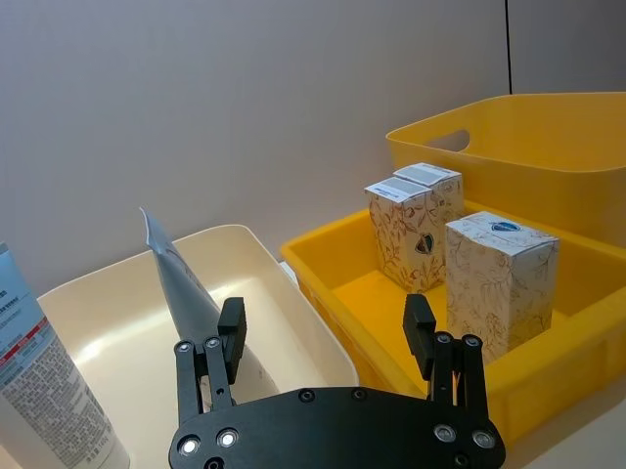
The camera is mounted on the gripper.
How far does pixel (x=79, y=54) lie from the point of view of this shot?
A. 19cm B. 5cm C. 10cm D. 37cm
D. 37cm
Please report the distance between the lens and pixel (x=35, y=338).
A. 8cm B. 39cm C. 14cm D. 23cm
D. 23cm
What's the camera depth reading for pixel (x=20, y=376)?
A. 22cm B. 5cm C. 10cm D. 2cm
A. 22cm
